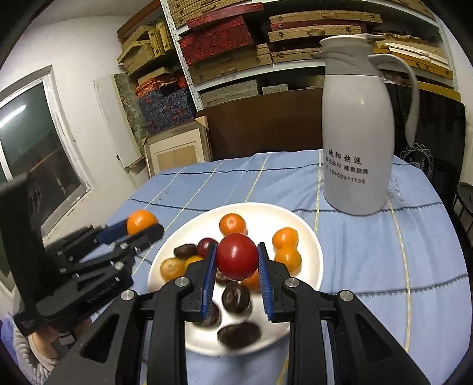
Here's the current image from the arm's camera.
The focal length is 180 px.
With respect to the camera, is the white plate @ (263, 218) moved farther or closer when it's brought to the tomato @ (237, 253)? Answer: closer
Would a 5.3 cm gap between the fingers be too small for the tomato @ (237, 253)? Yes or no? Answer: No.
